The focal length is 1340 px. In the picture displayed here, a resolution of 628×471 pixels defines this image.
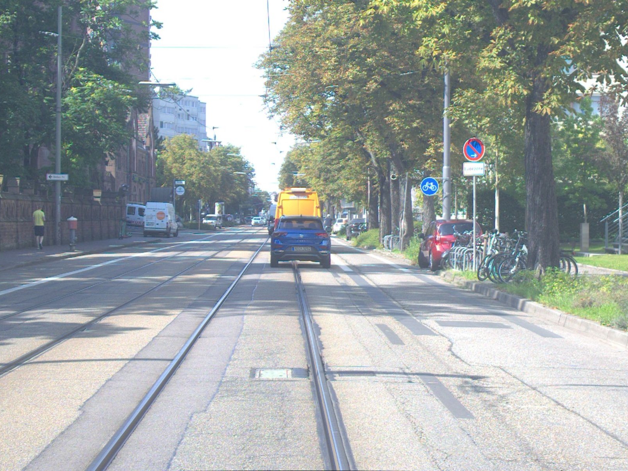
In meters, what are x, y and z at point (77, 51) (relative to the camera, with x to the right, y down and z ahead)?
(-12.37, -9.57, 70.18)

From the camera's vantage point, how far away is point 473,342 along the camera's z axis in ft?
55.7

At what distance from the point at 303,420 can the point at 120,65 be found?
65270 mm

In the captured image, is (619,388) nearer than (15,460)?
No

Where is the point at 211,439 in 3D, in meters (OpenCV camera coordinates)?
(-0.70, 1.40, 9.27)

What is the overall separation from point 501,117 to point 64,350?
62.9ft

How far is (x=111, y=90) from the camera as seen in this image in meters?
66.6

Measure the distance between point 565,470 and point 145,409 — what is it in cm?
376

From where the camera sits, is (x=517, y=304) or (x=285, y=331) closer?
(x=285, y=331)

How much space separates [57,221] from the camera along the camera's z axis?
2155 inches

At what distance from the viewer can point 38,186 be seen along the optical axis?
187ft

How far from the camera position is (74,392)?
11.7 m

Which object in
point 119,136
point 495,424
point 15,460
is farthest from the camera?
point 119,136

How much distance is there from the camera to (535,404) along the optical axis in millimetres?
11580

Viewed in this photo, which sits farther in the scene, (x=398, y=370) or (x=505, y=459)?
(x=398, y=370)

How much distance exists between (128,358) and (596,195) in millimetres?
51497

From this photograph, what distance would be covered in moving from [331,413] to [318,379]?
1925 millimetres

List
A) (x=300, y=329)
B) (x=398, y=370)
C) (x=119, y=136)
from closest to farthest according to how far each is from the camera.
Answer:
(x=398, y=370)
(x=300, y=329)
(x=119, y=136)

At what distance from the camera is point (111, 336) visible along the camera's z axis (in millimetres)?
17080

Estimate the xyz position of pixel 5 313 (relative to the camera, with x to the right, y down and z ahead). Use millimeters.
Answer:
(-4813, 1208, 20917)

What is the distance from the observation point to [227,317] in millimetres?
20416

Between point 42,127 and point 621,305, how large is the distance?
1978 inches

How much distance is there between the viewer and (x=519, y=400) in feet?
38.4
